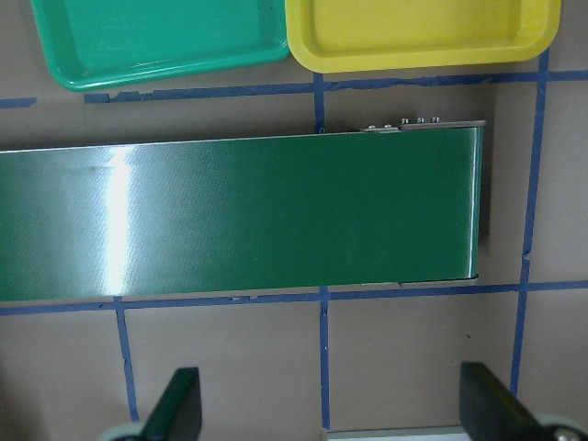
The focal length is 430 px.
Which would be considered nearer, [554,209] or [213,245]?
[213,245]

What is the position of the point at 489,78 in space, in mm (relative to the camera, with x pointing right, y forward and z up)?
(203, 449, 150)

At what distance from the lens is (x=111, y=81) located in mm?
423

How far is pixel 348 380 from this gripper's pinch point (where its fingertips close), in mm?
414

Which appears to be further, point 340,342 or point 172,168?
point 340,342

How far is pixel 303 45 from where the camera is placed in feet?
1.354

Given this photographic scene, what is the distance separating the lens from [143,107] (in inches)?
17.93

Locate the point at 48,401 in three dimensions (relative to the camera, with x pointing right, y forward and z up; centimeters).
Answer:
(-32.0, 55.0, -23.5)

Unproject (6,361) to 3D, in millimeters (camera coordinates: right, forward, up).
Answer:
(-363, 533, -177)

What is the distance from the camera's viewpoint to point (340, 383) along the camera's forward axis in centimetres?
54.4

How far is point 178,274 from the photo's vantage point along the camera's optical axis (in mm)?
430

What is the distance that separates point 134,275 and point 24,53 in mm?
258

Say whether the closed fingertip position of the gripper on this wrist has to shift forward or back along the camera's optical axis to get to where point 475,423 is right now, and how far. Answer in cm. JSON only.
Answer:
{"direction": "back", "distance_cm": 2.7}

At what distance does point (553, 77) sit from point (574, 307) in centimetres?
27.5

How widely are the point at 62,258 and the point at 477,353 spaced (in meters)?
0.489

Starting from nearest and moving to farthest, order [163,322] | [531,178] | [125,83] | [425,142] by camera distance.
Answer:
[425,142], [125,83], [531,178], [163,322]

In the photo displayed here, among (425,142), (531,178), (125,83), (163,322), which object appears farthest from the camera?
(163,322)

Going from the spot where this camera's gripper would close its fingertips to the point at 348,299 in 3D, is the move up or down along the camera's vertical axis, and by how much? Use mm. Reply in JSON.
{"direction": "down", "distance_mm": 38}

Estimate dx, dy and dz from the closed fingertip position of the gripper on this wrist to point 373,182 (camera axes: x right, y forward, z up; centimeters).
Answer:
(6.2, 24.7, 9.4)

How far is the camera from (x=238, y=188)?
1.340 ft

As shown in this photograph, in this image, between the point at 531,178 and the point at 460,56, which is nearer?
the point at 460,56

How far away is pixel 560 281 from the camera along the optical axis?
510mm

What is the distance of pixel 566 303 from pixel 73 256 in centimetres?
56.2

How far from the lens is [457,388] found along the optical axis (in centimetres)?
54.7

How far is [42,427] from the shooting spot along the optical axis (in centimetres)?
56.0

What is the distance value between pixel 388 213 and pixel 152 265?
23.8 centimetres

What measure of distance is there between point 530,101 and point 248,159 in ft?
1.011
